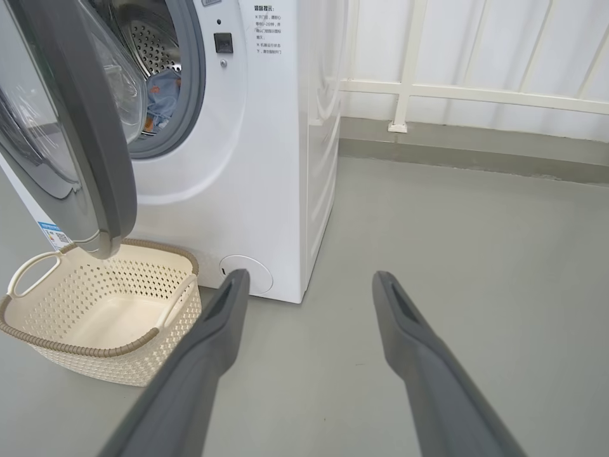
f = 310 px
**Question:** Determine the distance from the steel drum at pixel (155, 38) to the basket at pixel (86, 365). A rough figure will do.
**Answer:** around 612 mm

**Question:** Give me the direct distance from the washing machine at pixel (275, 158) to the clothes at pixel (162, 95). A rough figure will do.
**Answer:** around 275 mm

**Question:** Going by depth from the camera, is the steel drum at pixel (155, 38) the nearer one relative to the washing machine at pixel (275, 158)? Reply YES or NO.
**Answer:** NO

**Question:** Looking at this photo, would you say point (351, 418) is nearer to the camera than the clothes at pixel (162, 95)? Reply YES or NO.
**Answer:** YES

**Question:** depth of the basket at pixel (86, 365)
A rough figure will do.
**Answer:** around 403 mm

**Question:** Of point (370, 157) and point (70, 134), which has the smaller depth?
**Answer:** point (70, 134)

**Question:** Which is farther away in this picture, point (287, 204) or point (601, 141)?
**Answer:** point (601, 141)

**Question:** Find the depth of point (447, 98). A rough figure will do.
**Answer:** around 1059 mm

